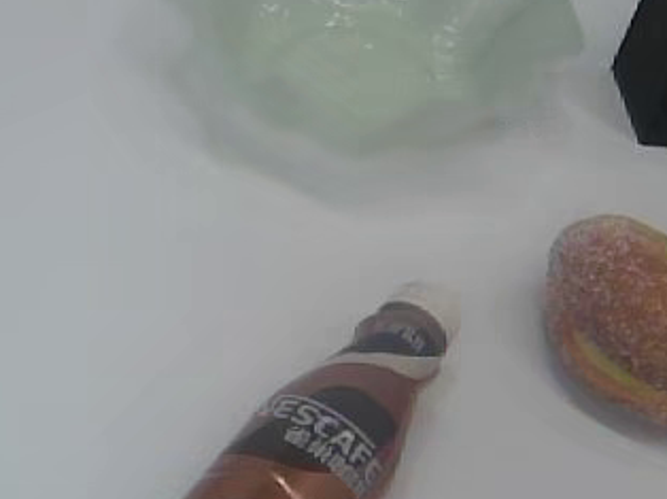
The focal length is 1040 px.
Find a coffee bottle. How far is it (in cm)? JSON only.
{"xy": [313, 470], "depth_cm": 35.1}
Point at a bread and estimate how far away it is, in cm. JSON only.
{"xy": [661, 319], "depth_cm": 40.9}
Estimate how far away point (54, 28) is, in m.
0.59
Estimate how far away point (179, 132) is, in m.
0.54
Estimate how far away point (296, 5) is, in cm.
60.7
